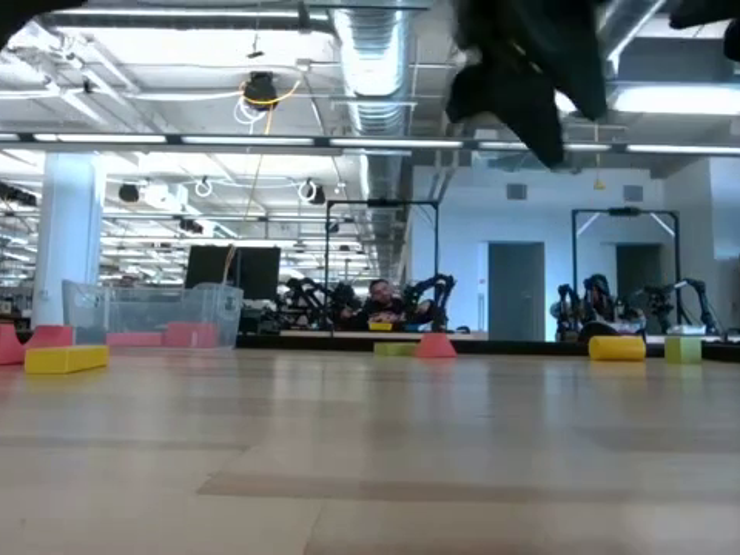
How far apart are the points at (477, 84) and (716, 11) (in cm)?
22.0
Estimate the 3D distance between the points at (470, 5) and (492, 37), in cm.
2.8
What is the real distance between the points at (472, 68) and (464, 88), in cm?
2.1
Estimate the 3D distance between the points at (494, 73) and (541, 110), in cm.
4.1
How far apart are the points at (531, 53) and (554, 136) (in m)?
0.070
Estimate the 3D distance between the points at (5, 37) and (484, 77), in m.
0.351
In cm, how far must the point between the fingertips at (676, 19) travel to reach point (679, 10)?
0.7
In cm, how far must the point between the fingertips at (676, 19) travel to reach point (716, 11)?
2.7
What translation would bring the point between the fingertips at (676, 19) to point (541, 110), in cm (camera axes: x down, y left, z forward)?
10.0, 13.3, -8.4
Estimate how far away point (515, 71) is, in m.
0.327
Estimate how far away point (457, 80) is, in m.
0.345
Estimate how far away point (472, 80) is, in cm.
33.5
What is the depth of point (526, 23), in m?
0.239
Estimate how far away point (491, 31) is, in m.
0.294
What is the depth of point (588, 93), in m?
0.248
